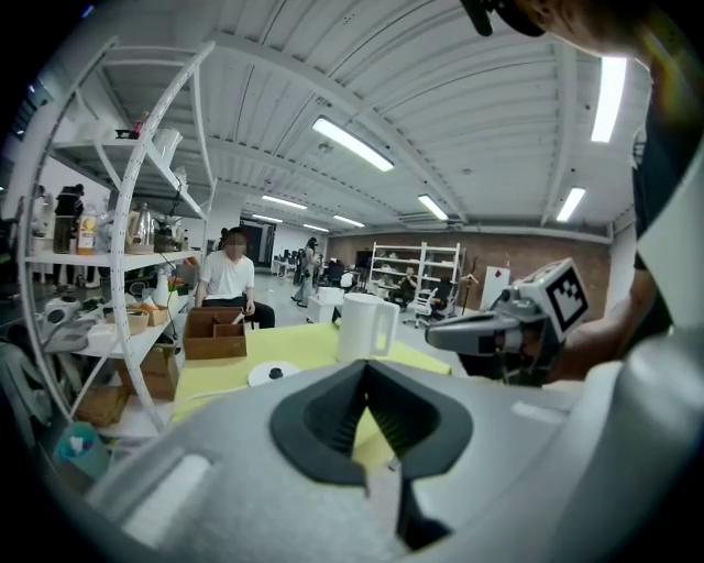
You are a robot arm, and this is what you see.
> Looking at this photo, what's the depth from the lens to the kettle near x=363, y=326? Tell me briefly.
It's 1.6 feet away.
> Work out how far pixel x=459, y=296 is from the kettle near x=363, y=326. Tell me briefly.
Roughly 14.7 feet in a straight line.
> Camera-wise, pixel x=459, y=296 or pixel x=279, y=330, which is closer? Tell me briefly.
Pretty sure it's pixel x=279, y=330.
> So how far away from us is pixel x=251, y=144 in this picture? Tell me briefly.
Depth: 6.8 feet.
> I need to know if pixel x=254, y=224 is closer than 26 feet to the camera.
Yes.
